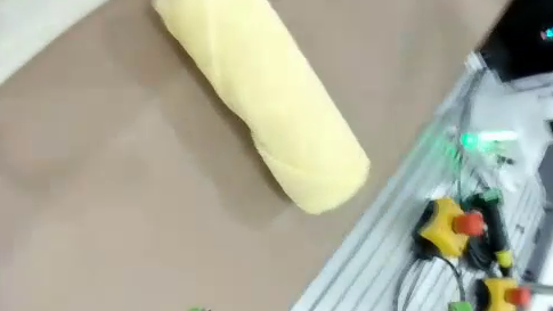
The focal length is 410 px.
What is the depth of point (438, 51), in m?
0.538
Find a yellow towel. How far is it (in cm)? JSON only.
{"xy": [224, 21], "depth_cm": 28.4}
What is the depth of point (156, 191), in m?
0.312
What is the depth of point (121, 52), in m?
0.296
